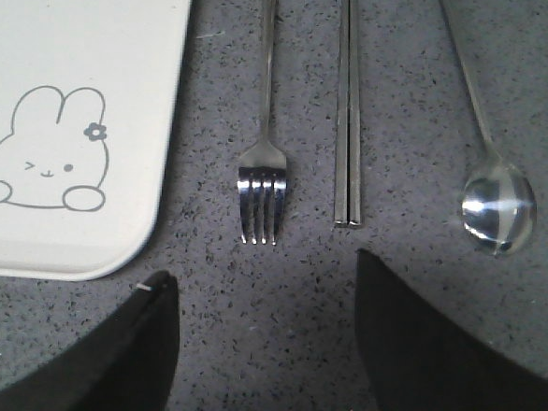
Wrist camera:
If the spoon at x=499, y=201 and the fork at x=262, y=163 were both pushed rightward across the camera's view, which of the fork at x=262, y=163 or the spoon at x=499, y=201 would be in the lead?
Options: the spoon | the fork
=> the spoon
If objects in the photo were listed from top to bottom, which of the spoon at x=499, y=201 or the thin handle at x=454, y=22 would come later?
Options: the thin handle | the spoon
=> the spoon
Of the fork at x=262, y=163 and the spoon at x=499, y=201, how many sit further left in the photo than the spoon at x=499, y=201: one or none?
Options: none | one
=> one
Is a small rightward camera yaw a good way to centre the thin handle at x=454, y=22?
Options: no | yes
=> yes
